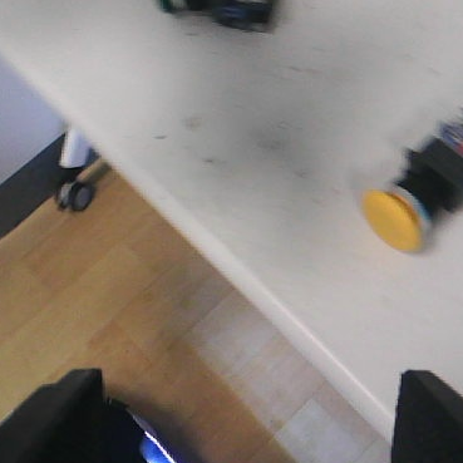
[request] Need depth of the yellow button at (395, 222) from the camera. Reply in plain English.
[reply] Approximately 32.6 centimetres.
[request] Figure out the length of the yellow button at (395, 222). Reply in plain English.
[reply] 4.1 centimetres.
